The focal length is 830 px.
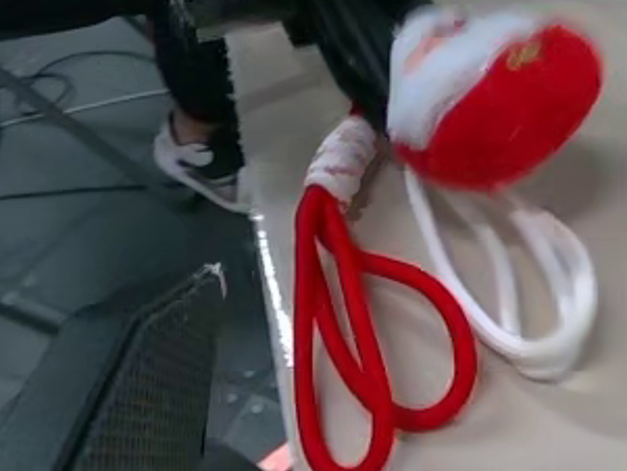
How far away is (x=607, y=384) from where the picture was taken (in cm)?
20.0

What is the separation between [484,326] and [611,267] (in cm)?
4.1

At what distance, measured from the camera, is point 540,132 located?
0.21 m

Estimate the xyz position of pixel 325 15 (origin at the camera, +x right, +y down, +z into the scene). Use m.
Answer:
(0.004, -0.070, 0.261)

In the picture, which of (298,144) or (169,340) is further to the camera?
(298,144)

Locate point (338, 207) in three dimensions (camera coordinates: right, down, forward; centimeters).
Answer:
(0.8, -0.9, 25.0)

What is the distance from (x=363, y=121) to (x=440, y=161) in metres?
0.06

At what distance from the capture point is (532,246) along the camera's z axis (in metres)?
0.23

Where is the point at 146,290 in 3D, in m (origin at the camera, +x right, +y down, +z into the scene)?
(-0.017, 0.006, 0.089)

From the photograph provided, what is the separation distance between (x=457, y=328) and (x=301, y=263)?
0.05 metres

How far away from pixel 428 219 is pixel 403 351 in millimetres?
47

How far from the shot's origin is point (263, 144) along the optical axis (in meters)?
0.29

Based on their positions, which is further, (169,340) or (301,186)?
(301,186)

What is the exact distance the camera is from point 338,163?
259 mm

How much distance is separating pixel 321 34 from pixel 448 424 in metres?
0.13

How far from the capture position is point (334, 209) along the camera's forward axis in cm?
24.5

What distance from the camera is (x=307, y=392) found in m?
0.22

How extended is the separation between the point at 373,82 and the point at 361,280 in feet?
0.20

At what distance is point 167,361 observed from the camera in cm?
8.5

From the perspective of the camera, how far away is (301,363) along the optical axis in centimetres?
22.1
